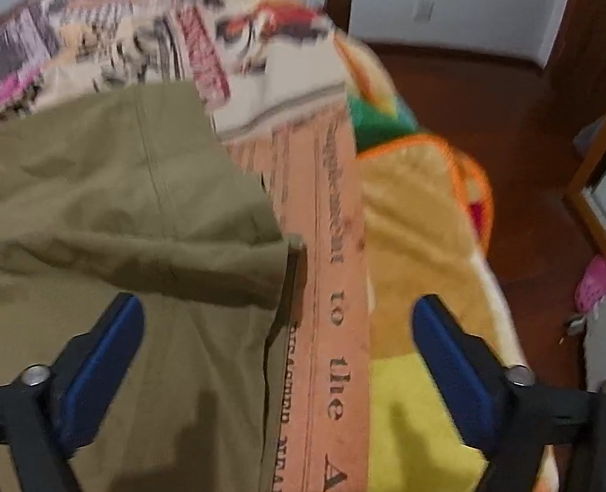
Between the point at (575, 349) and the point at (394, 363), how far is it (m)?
Close to 0.872 metres.

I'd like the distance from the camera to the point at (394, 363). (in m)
Its depth is about 0.218 metres.

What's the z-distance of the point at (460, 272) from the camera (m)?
The point at (460, 272) sits about 0.260 metres away.

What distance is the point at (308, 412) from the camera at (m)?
Roughly 0.187 metres from the viewpoint.

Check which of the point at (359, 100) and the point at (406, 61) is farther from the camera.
The point at (406, 61), by depth.

